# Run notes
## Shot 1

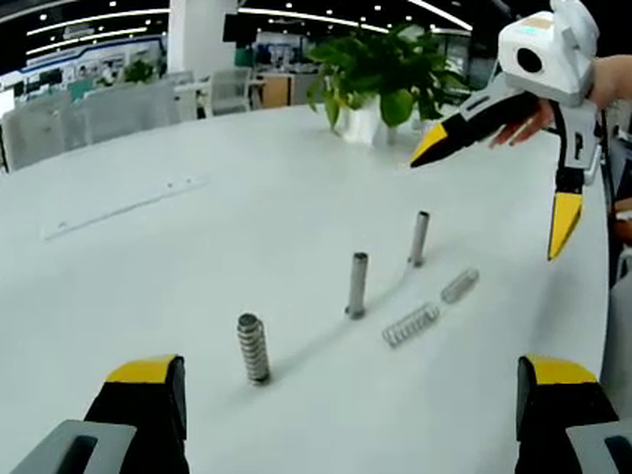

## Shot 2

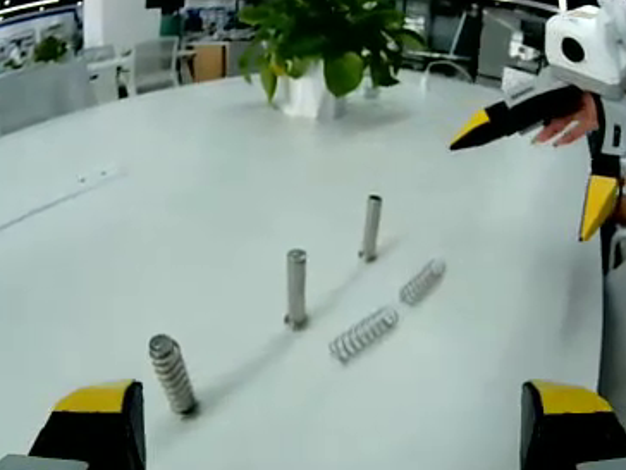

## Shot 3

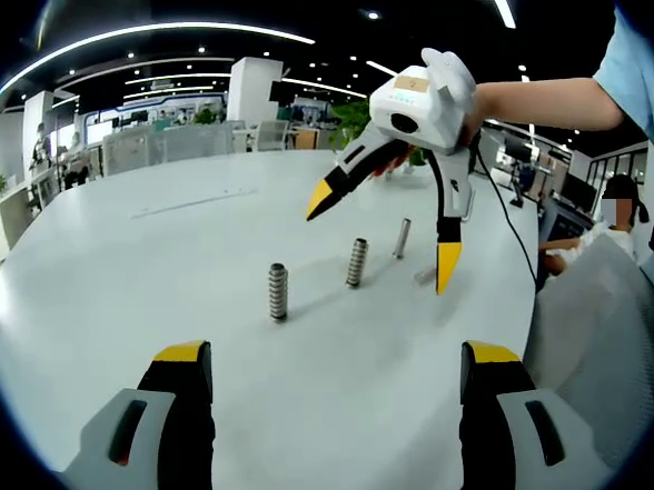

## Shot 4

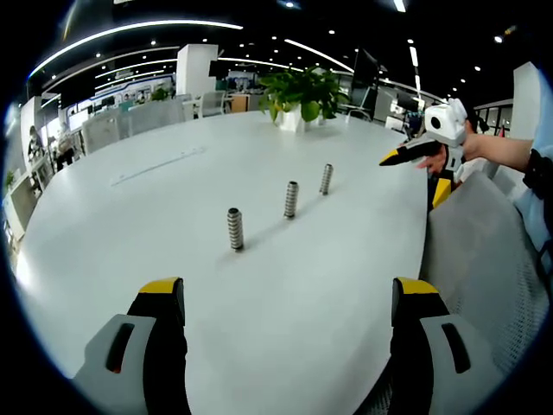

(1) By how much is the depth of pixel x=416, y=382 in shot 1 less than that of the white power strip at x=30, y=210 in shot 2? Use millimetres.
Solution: 167 mm
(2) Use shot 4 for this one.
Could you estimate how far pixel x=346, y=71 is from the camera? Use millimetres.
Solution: 4987 mm
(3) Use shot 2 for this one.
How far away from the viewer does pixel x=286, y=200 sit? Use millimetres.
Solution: 406 mm
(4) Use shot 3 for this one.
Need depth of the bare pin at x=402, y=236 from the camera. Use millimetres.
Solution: 312 mm
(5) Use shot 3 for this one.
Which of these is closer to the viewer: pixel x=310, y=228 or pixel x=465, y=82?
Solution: pixel x=465, y=82
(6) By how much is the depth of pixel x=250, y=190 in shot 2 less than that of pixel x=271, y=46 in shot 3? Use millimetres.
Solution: 3416 mm
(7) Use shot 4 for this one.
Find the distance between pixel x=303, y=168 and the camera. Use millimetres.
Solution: 433 mm
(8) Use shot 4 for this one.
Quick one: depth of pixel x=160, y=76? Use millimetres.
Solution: 3810 mm
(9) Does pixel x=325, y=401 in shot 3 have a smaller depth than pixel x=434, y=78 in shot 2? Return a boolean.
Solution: true
